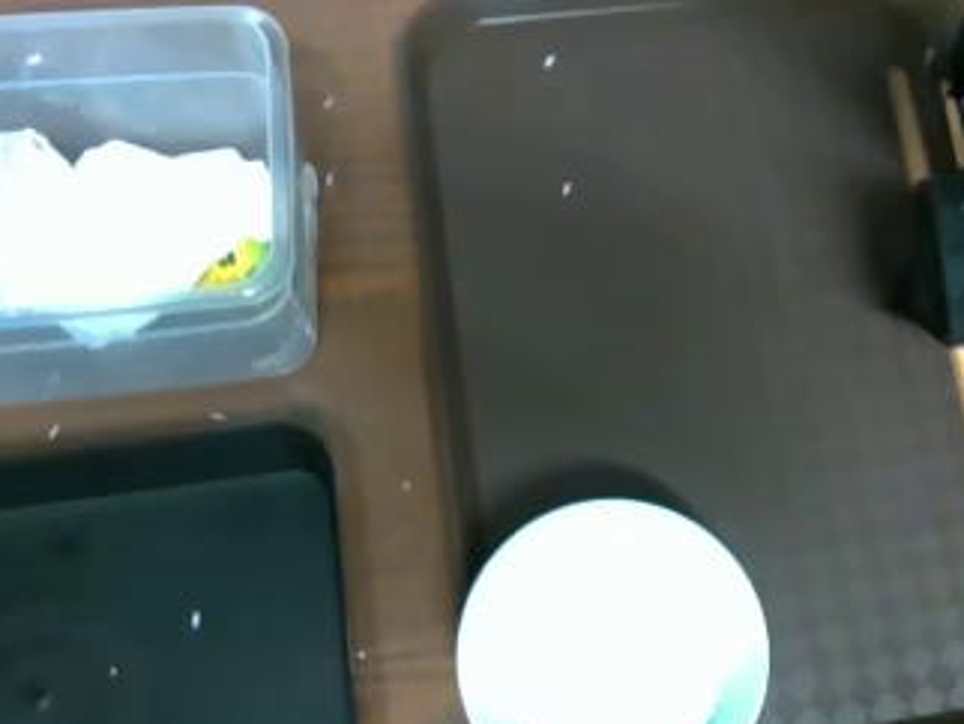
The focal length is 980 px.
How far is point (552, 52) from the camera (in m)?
0.509
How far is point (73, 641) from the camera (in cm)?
40.7
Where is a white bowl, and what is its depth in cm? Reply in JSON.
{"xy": [615, 638], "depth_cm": 41.1}
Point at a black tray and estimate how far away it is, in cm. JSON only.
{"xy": [660, 160], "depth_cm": 49.4}
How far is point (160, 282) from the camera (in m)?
0.434
